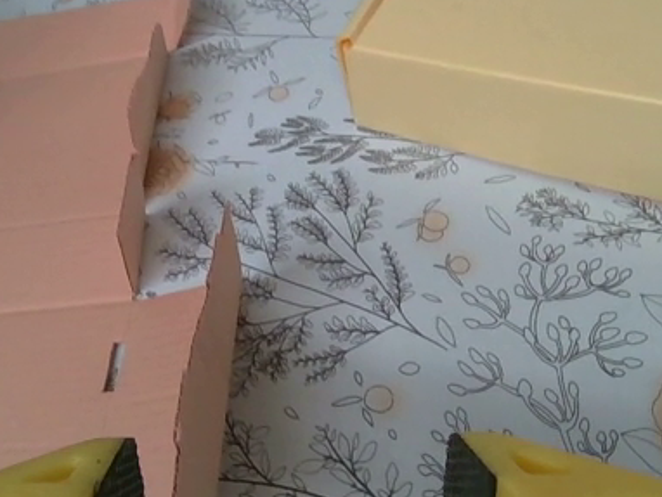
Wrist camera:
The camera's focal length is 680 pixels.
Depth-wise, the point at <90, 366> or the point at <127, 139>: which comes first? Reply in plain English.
In the depth comparison of the point at <90, 366> and the point at <127, 139>, the closer one is the point at <90, 366>.
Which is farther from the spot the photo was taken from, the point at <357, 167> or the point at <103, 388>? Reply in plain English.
Between the point at <357, 167> and the point at <103, 388>, the greater distance from the camera belongs to the point at <357, 167>.
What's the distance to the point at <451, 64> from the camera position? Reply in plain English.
The z-distance from the camera to the point at <451, 64> is 9.2in.
